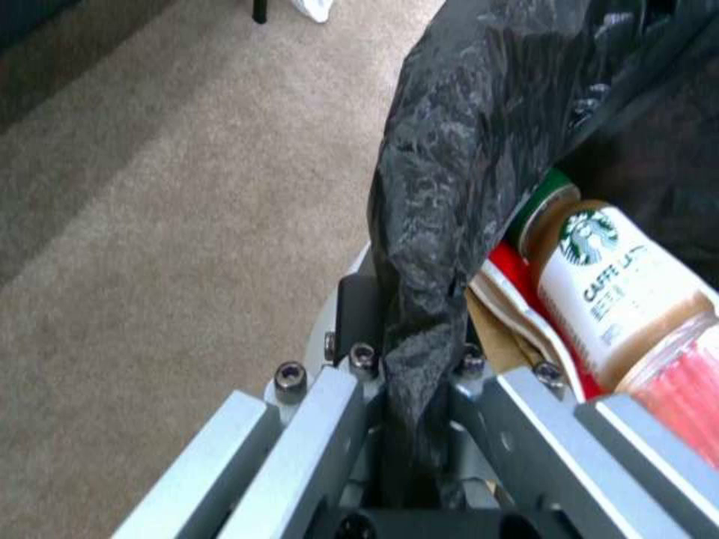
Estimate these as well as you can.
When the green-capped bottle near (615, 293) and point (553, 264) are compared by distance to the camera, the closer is the green-capped bottle near (615, 293).
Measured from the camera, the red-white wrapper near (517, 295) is 18.1 centimeters away.
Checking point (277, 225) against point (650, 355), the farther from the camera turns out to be point (277, 225).
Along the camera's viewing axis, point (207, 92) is 57.0 centimeters out.
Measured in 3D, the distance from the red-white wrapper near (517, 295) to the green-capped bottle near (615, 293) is 4.0 centimeters.
